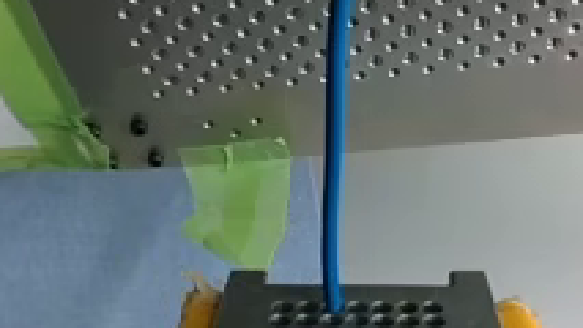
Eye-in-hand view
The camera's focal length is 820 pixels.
<question>Tell me the distance from the camera to point 302,222. (in cm)</question>
<answer>68</answer>
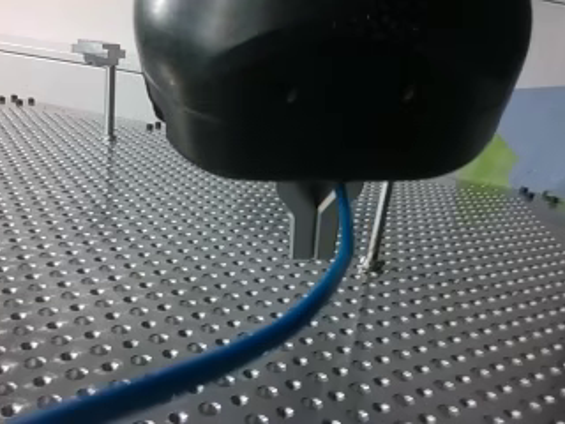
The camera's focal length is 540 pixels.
<question>Tell me the distance from the camera to the table at 23,265. (in cm)</question>
<answer>32</answer>
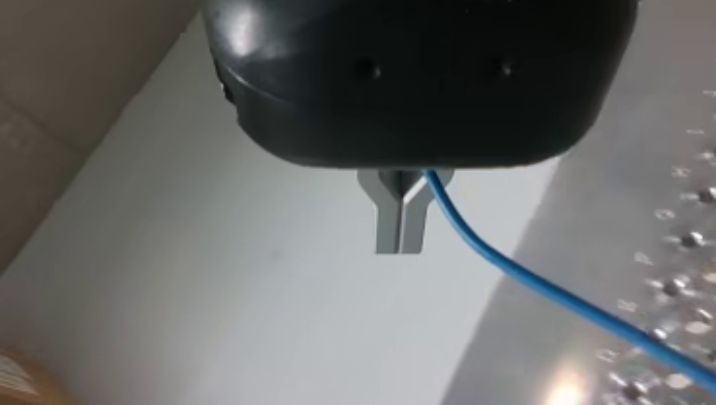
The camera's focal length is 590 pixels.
<question>Tell me the distance from the camera to point 134,260. (in cm)</question>
<answer>162</answer>
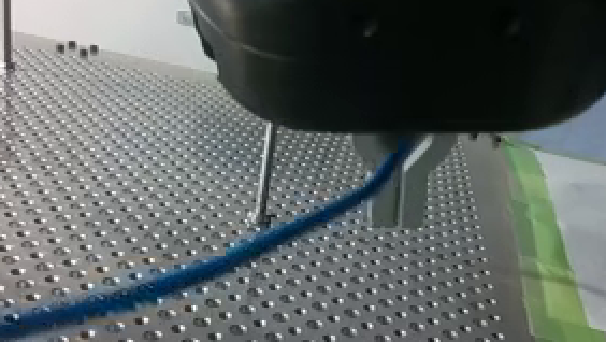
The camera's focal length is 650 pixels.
<question>Tell me the distance from the camera to the thin post at 265,175. (in cm)</question>
<answer>47</answer>
